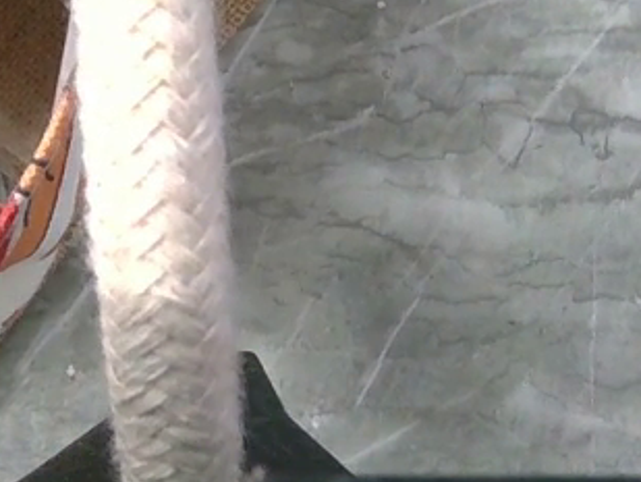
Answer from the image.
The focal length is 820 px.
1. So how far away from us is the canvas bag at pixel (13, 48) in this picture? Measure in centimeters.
Its depth is about 23 centimetres.
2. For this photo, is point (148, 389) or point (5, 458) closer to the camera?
It looks like point (148, 389) is nearer.
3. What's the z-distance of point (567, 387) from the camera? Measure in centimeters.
I'd say 20 centimetres.
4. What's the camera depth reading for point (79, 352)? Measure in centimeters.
Somewhere near 22 centimetres.
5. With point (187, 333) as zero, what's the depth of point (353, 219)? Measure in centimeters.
Around 15 centimetres deeper.
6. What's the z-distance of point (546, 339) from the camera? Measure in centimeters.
Roughly 20 centimetres.
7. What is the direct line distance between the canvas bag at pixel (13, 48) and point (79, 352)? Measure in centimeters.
Around 9 centimetres, point to point.
